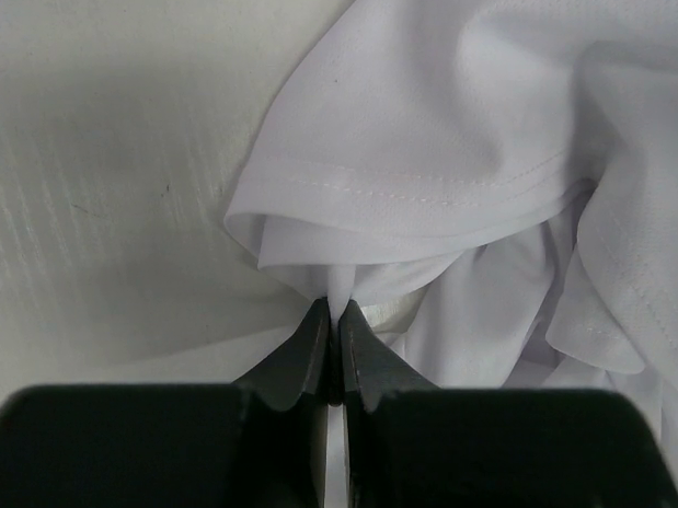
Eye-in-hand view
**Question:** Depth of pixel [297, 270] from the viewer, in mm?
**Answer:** Pixel [297, 270] sits 134 mm from the camera.

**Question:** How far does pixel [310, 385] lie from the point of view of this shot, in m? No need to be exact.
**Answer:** The camera sees pixel [310, 385] at a depth of 0.08 m.

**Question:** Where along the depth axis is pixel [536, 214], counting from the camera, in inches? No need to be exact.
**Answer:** The distance between the lens and pixel [536, 214] is 6 in.

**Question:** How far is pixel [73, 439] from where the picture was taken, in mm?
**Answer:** The z-distance from the camera to pixel [73, 439] is 31 mm.

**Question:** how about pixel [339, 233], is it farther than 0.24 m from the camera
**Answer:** no

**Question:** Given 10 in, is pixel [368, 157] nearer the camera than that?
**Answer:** yes

